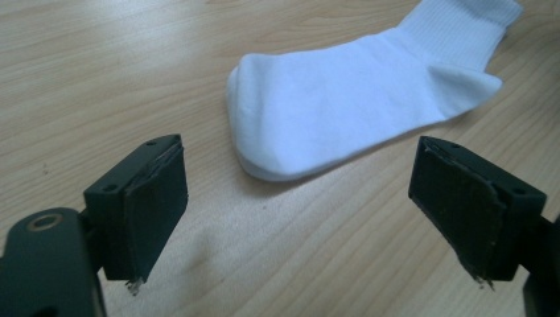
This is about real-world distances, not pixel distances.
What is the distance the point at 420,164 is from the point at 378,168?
74 millimetres

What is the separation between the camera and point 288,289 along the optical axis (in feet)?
0.433

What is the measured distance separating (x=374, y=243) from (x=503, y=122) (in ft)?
0.470

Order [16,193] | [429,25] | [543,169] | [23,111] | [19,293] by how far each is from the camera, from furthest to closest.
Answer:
[429,25]
[543,169]
[23,111]
[16,193]
[19,293]

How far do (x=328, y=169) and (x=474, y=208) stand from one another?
3.69 inches

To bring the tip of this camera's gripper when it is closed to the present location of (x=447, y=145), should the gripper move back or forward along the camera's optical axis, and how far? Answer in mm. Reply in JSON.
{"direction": "back", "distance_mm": 22}

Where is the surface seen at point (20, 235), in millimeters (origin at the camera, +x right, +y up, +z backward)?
(-56, -16, -61)

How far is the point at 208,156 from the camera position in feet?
0.521

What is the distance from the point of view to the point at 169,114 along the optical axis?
0.553 ft

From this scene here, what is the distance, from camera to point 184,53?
0.634 ft

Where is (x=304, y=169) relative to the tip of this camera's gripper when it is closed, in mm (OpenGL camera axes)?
(3, -4, -42)

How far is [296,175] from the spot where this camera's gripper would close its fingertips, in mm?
40

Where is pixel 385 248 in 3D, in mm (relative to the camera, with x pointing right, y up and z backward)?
(54, -46, -147)

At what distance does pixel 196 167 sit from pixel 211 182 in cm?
1.3

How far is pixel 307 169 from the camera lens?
154 millimetres

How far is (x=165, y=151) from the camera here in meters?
0.088

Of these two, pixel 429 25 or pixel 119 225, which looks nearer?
pixel 119 225

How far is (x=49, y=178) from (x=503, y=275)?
0.185 metres

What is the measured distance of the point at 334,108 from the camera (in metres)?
0.178

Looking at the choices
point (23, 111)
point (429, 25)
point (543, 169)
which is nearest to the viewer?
point (23, 111)

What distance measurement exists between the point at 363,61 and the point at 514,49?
6.18 inches

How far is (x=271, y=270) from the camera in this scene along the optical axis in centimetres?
13.5

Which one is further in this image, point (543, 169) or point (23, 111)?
point (543, 169)

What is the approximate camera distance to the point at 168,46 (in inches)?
7.64

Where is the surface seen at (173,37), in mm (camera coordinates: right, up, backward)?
(-74, 85, -199)

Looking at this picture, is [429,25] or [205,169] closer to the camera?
[205,169]

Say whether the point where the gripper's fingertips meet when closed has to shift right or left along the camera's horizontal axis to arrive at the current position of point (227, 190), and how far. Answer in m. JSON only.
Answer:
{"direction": "left", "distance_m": 0.037}
